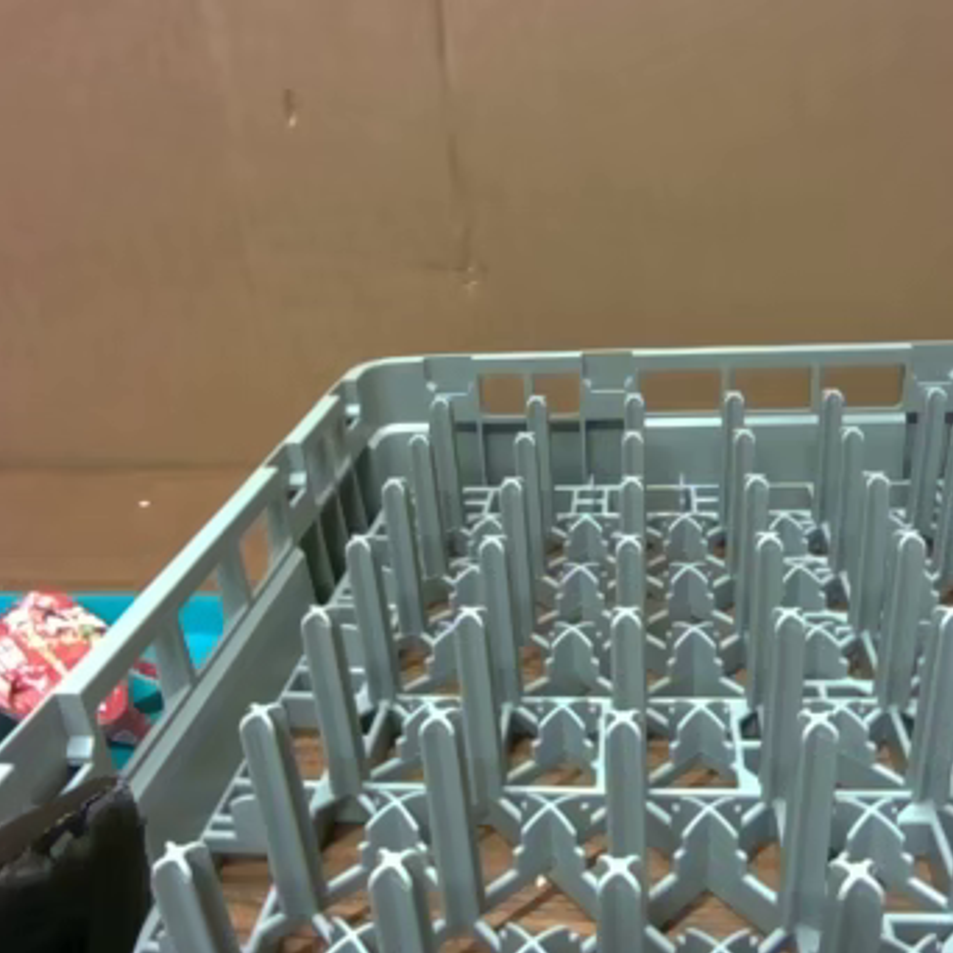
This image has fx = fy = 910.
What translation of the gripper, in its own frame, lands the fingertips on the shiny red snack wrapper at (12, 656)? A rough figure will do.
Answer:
10 in to the left, 6 in down, 11 in forward
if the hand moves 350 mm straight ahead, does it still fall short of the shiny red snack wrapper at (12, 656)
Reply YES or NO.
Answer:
NO
